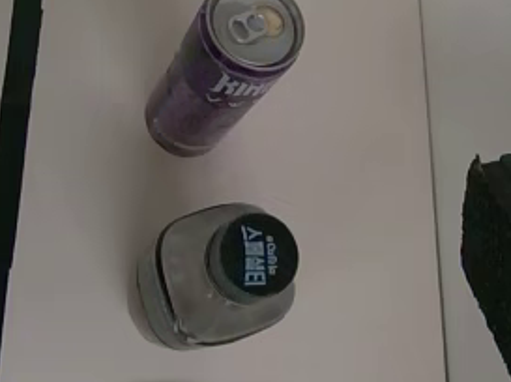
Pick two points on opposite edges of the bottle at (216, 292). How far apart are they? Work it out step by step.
Real size: about 6.7 cm
Endpoints: (216, 206), (216, 345)
Size in the image = 345 - 206 = 139 px
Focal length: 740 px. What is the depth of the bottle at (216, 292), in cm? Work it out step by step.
Depth = focal length * real size / size in the image = 740 * 6.7 / 139 = 35.7 cm
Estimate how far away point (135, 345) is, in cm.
45.7
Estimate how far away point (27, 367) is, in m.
0.43
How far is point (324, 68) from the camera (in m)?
0.57
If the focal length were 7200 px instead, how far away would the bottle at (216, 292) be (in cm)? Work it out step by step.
Depth = focal length * real size / size in the image = 7200 * 6.7 / 139 = 347.1 cm
